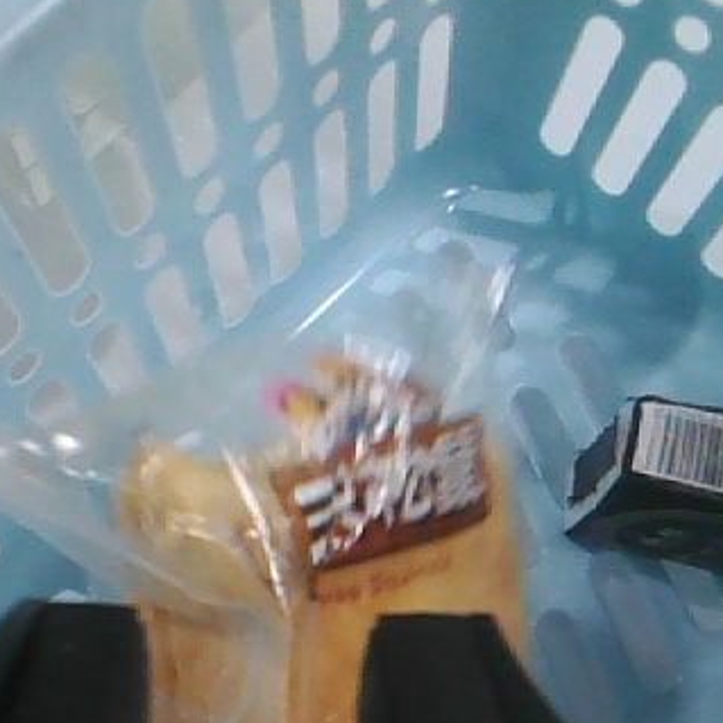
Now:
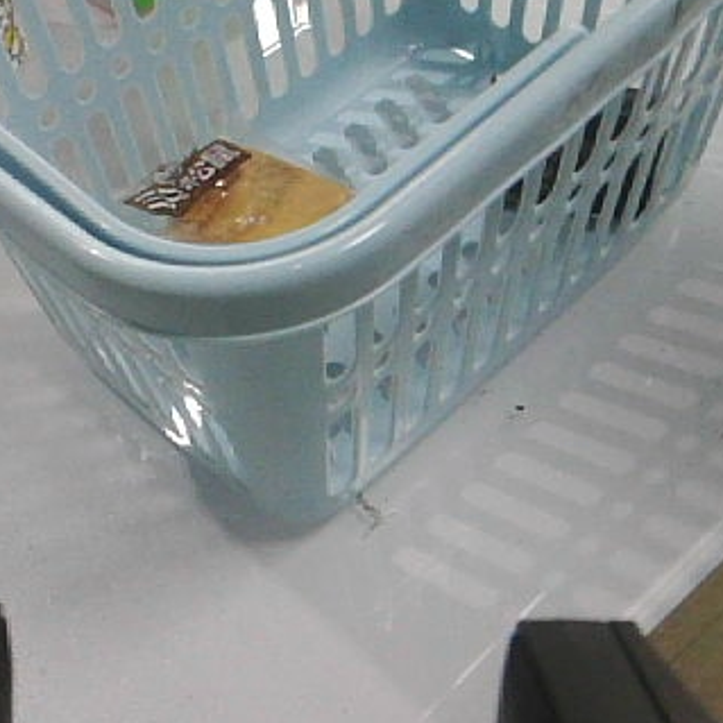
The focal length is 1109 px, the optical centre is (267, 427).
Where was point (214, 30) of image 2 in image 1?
[133, 293]
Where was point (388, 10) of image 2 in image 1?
[420, 142]
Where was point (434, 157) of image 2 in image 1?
out of view
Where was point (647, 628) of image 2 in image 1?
out of view
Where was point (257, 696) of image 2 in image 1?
out of view
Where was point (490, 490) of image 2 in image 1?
out of view
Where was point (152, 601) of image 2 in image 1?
out of view
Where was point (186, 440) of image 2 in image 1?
out of view
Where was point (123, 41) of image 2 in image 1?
out of view
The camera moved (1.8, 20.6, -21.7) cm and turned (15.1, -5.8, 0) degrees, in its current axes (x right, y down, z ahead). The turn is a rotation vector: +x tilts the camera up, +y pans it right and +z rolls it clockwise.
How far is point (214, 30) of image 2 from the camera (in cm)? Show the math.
Same point in image 1: (133, 293)
Lens distortion: small
Without the rotation = (133, 293) rotated by (-15.1, 5.8, 0) degrees = (246, 587)
Shift in y = 587 − 30 = 557 px
Pixels from centre = 587 − 427 = 160 px
Depth = (focal length × move down − pixels from centre × move ahead) ÷ shift = (1109 × 20.6 − 160 × (-21.7)) ÷ 557 = (22845.4 − (-3472)) ÷ 557 = 26317.4 ÷ 557 = 47.2 cm
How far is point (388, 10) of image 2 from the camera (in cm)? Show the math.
Same point in image 1: (420, 142)
Lens distortion: small
Without the rotation = (420, 142) rotated by (-15.1, 5.8, 0) degrees = (530, 438)
Shift in y = 438 − 10 = 428 px
Pixels from centre = 438 − 427 = 11 px
Depth = (focal length × move down − pixels from centre × move ahead) ÷ shift = (1109 × 20.6 − 11 × (-21.7)) ÷ 428 = (22845.4 − (-238.7)) ÷ 428 = 23084.1 ÷ 428 = 53.9 cm
